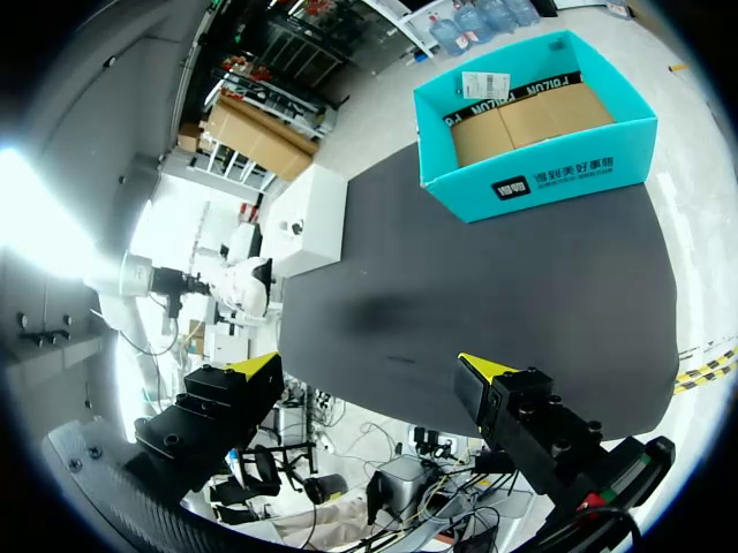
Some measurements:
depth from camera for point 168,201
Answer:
350 cm.
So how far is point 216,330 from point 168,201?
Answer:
280 cm.
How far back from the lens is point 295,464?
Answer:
194 cm.
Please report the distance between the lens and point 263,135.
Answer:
282 cm.
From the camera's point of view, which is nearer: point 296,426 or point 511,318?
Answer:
Point 511,318.
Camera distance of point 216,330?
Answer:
349 cm.
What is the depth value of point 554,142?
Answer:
21 cm.
